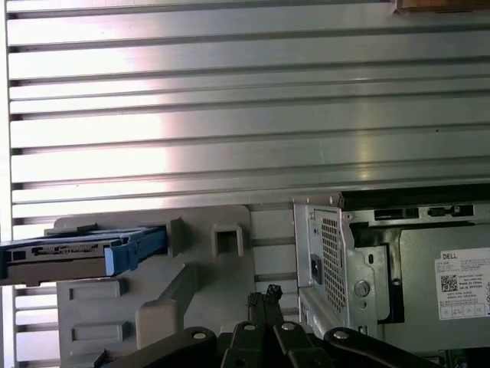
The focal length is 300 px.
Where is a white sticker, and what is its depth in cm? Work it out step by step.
Pixel: (462, 270)
Opposite edges: (461, 250), (466, 317)
Span in pixels = sqrt((466 - 461)**2 + (317 - 250)**2) = 67 px
Physical span ~ 4.2 cm
Depth = focal length * physical span / span in pixels = 300 * 4.2 / 67 = 18.8 cm
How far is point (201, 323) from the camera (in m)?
0.33
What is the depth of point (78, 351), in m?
0.32
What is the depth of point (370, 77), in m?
0.35
